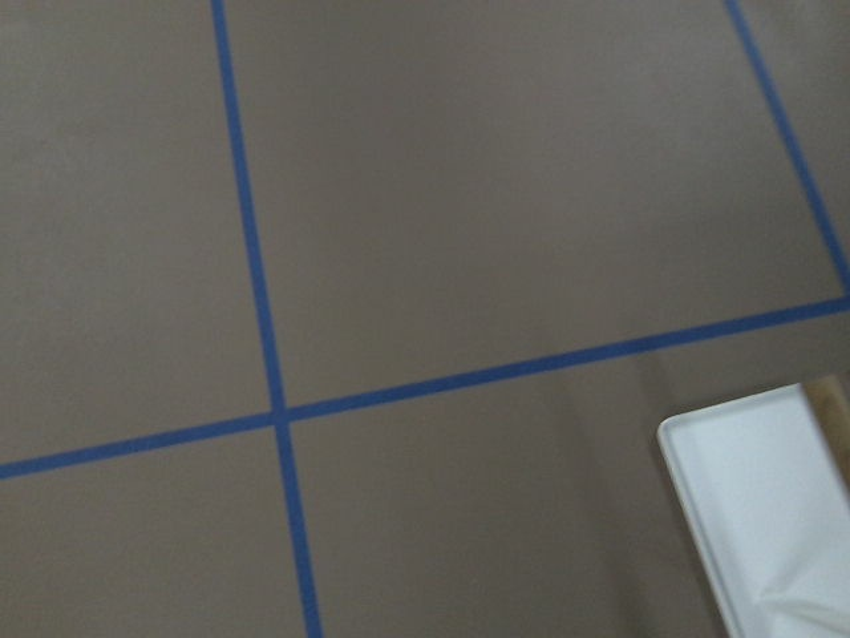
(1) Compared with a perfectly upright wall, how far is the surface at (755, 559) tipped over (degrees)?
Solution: 89
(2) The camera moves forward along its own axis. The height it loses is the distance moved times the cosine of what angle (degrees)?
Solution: 14
